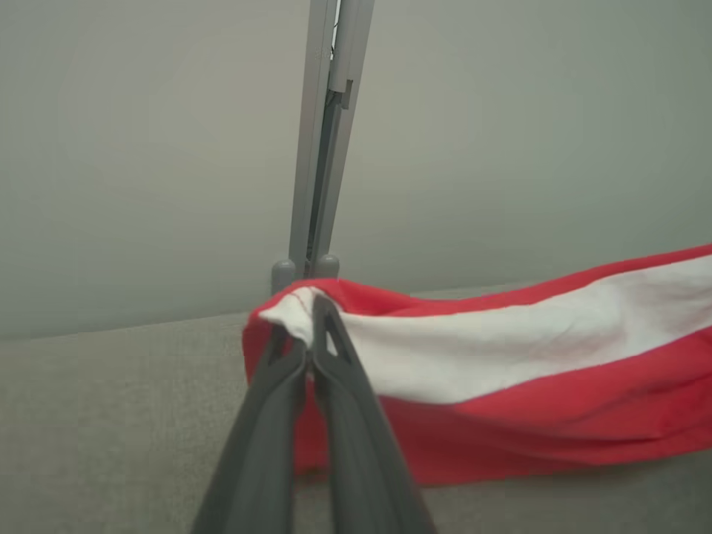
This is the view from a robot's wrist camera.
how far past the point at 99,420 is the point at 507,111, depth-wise ~38.1 centimetres.
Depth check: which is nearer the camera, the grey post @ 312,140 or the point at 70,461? The point at 70,461.
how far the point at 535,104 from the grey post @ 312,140 ~34.6 centimetres.
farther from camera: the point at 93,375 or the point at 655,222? The point at 655,222.
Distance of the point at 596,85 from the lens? ~59.1 centimetres.
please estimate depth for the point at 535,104 ~57.3 centimetres.
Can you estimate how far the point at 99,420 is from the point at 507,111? ~61.4 centimetres.
